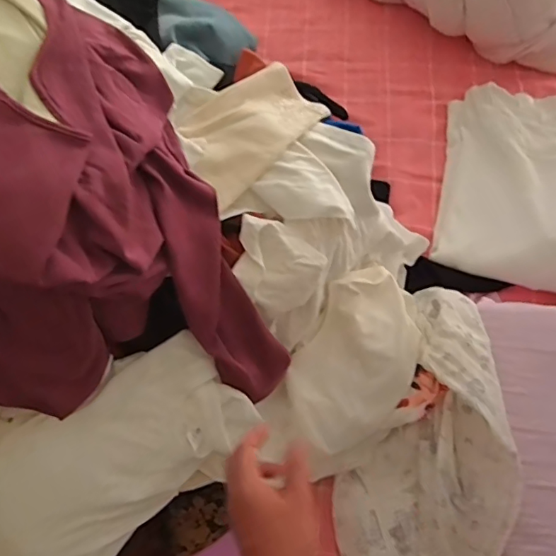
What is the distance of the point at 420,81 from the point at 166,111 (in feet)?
1.74

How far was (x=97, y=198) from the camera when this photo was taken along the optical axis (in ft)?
1.45

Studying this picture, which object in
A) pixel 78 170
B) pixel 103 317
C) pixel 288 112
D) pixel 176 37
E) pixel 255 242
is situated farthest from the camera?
pixel 176 37

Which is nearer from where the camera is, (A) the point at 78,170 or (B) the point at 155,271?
(A) the point at 78,170

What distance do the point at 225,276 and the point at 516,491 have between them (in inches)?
16.29

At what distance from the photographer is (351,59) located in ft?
3.02

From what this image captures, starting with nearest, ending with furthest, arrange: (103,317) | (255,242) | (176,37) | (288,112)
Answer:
(103,317) < (255,242) < (288,112) < (176,37)

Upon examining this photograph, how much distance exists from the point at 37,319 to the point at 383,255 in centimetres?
48.4

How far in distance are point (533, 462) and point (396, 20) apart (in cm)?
78.4

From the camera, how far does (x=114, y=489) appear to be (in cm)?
59.7

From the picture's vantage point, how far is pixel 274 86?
0.66 m

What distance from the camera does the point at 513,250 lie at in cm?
78.1

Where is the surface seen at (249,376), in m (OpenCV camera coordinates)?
(-0.036, 0.118, 0.600)

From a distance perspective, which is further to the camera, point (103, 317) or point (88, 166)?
point (103, 317)

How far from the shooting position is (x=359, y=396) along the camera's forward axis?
26.35 inches

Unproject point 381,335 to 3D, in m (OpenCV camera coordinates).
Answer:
(0.133, 0.075, 0.672)

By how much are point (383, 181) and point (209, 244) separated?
0.39m

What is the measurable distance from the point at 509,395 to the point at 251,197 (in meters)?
0.41

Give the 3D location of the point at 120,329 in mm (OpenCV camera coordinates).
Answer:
(-171, 55, 528)

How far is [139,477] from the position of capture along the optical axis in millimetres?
597

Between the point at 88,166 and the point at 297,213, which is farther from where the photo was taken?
the point at 297,213

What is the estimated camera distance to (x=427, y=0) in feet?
2.86

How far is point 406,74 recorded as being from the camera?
0.91 m
